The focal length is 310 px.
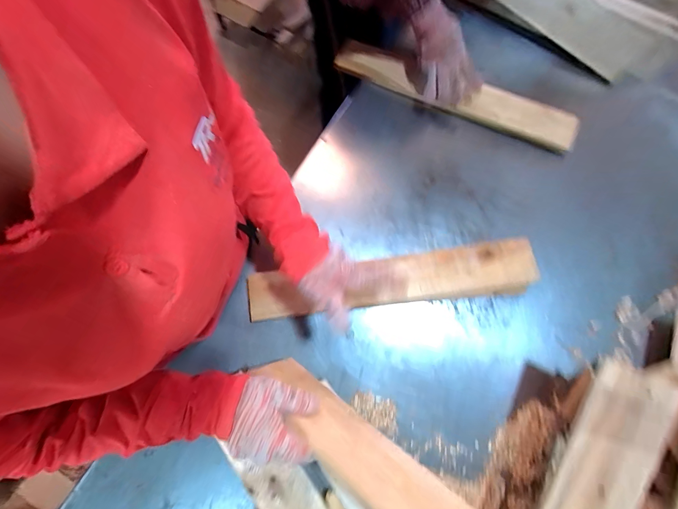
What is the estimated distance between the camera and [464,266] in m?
0.53

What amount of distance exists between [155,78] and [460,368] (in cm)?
55.7

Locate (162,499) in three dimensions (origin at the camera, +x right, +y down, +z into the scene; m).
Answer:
(-0.277, 0.383, 0.482)

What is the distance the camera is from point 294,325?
552 mm

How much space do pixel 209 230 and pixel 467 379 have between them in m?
0.48

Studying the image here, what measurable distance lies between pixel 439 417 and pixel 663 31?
836 mm

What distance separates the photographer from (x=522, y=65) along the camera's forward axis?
708 millimetres

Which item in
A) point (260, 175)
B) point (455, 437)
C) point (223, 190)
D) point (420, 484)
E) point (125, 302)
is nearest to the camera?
point (125, 302)

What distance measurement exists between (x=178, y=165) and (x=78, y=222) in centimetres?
7.1

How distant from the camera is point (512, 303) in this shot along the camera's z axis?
1.807ft

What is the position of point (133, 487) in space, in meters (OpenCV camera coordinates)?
(-0.322, 0.366, 0.484)

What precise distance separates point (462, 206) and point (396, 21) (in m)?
0.39

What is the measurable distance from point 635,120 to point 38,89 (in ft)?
2.75

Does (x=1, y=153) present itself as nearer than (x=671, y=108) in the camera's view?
Yes

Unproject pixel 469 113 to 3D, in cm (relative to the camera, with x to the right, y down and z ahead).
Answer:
(26.4, -28.4, 62.2)

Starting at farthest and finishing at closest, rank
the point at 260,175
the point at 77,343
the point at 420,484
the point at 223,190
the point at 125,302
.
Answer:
the point at 260,175
the point at 420,484
the point at 223,190
the point at 125,302
the point at 77,343

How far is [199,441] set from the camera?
0.51 m

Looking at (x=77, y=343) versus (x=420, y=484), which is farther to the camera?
(x=420, y=484)

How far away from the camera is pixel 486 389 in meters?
0.52

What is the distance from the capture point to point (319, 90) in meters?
1.34

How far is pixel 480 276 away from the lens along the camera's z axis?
531 mm

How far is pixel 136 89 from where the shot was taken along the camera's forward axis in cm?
18.9

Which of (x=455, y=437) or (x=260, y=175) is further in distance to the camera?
(x=455, y=437)
